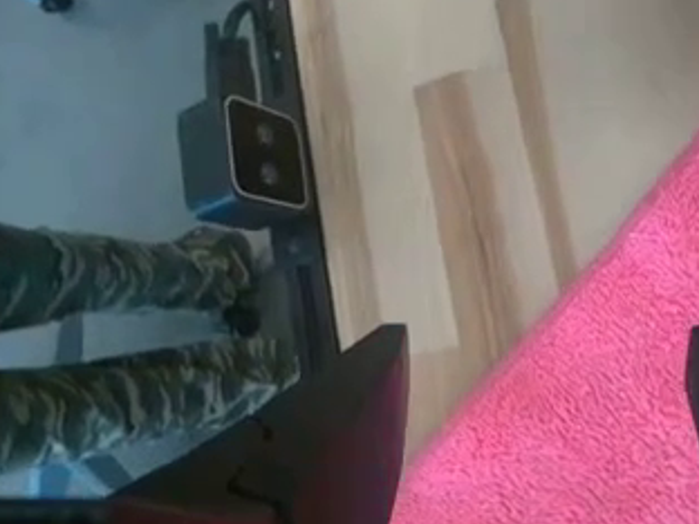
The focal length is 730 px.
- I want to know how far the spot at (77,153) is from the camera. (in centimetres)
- 161.1 cm from the camera.
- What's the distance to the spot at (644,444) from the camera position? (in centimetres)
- It's roughly 24.2 cm from the lens.
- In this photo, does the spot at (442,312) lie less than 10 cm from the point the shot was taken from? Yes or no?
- no
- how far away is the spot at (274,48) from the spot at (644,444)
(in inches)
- Straight line: 9.5 in.
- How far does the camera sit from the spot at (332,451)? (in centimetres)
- I'd say 7.2 cm.
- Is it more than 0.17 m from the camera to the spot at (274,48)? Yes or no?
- yes
